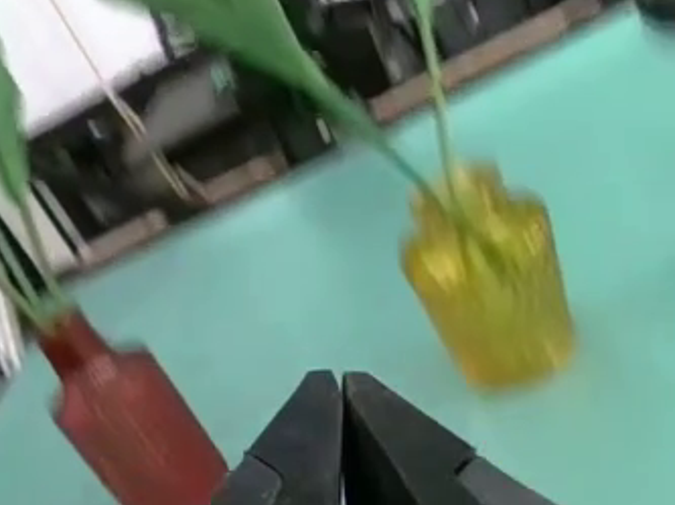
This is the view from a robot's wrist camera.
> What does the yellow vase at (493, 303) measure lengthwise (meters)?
0.108
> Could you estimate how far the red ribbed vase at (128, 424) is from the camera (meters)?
0.319
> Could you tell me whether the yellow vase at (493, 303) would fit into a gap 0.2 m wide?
yes
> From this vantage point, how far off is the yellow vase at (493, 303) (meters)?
0.297
